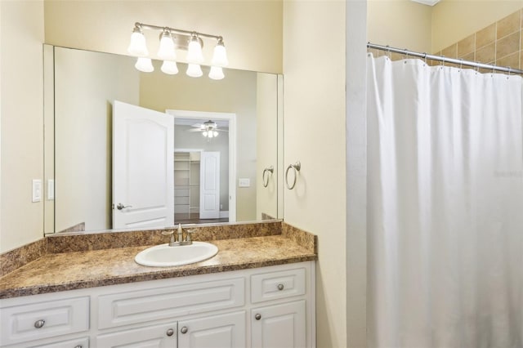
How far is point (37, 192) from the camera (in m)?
1.348
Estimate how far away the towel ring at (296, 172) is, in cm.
168.3
